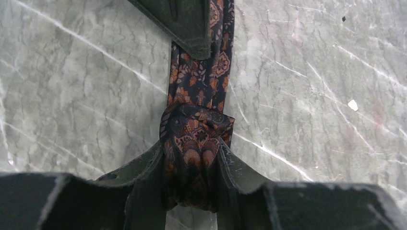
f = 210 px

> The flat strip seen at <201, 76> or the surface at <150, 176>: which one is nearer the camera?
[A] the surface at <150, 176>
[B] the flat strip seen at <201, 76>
A
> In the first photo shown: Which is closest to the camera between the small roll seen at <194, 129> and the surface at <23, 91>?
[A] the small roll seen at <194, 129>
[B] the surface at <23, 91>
A
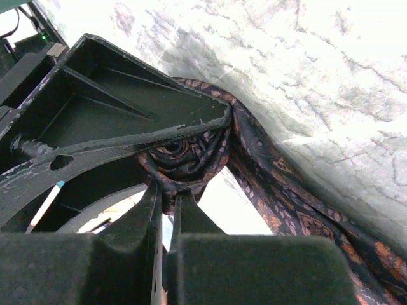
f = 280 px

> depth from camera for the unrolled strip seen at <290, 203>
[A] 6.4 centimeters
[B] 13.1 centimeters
B
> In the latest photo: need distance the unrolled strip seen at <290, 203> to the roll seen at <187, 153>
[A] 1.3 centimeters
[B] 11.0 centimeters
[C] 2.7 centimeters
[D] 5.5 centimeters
D
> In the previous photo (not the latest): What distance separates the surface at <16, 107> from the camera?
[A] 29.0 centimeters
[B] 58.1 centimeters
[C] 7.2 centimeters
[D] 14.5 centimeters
D
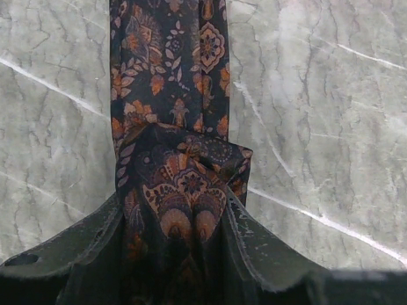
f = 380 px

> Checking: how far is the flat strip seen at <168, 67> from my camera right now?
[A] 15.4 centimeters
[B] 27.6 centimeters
A
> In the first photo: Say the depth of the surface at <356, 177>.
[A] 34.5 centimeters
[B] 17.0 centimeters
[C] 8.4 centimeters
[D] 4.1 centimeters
B
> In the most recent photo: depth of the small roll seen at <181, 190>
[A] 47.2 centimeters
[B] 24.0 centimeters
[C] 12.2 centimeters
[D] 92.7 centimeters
C
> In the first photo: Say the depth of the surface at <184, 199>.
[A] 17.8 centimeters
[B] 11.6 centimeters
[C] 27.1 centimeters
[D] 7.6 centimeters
B
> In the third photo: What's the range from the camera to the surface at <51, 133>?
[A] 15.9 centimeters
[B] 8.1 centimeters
A
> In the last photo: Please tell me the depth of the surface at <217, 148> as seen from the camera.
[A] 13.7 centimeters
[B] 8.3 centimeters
A
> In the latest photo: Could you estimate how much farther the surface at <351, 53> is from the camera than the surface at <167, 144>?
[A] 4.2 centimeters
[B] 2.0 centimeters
A
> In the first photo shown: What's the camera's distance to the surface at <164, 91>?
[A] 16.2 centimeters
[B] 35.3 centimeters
A
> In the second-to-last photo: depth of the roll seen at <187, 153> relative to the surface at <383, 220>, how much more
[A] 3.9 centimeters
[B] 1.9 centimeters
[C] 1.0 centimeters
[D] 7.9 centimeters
A
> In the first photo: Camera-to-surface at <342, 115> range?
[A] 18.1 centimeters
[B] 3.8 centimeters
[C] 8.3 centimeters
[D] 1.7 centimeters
A
